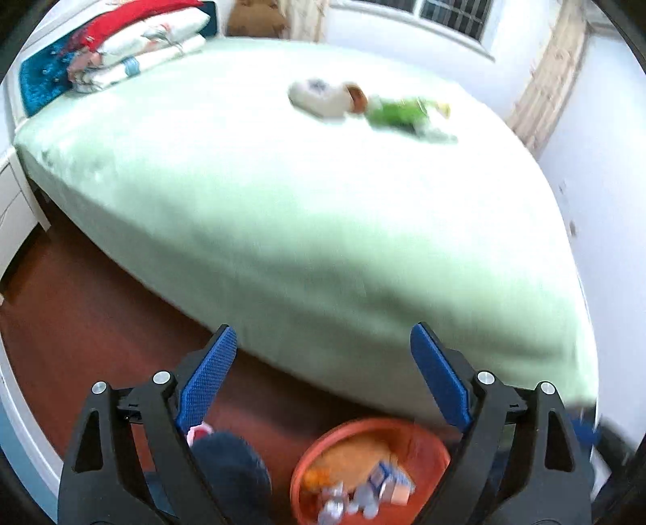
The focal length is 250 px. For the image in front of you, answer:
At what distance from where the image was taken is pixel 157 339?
583 mm

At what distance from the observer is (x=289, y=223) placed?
0.550 ft

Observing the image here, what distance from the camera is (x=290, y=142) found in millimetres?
218

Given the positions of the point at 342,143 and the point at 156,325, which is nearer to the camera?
the point at 342,143

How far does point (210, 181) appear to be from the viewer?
0.596ft

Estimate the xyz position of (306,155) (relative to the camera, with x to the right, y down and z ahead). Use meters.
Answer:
(-0.016, -0.096, 0.206)

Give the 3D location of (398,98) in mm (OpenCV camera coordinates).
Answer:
(154, -348, 424)

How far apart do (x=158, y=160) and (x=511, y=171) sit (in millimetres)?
496

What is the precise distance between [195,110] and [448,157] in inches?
13.38

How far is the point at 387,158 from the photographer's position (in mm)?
227

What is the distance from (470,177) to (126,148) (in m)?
0.412

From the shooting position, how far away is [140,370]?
515 mm

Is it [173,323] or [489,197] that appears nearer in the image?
[489,197]

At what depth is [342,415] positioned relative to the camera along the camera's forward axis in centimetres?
52.9

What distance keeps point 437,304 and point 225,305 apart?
0.191 metres

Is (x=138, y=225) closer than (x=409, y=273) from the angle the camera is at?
No

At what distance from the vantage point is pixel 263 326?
234 mm
